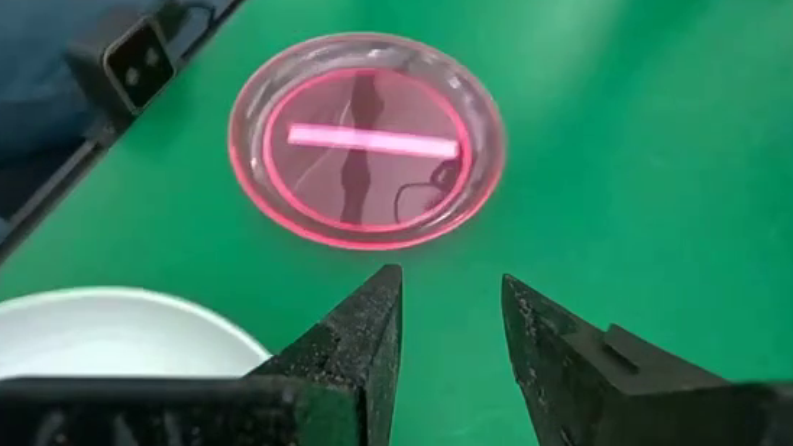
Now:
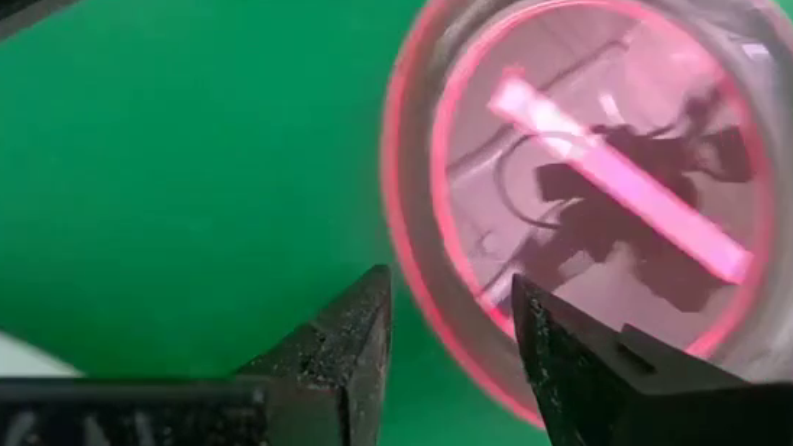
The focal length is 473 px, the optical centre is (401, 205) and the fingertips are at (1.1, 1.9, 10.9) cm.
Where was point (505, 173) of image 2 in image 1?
[328, 170]
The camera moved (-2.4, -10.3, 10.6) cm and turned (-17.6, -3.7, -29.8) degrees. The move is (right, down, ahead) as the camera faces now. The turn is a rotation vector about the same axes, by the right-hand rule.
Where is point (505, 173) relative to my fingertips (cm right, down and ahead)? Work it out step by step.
Match in image 1: (328, 170)
Lens distortion: small
Without the rotation = (328, 170) rotated by (17.6, 3.7, 29.8) degrees = (421, -4)
Shift in y = -4 − 173 = -177 px
Pixels from centre = -4 − 205 = -209 px
Depth = (focal length × move down − pixels from centre × move ahead) ÷ shift = (473 × (-10.3) − (-209) × 10.6) ÷ (-177) = (-4871.9 − (-2215.4)) ÷ (-177) = -2656.5 ÷ (-177) = 15.0 cm
Right of the camera = (x − centre x) × depth ÷ focal length = (505 − 401) × 15.0 ÷ 473 = 3.3 cm
Down from the camera = (y − centre y) × depth ÷ focal length = (173 − 205) × 15.0 ÷ 473 = -1.0 cm
Offset = (right, down, depth) − fingertips = (3.3, -1.0, 15.0) − (1.1, 1.9, 10.9) = (2.2, -2.9, 4.1) cm
Would the fingertips close on that exact spot? no
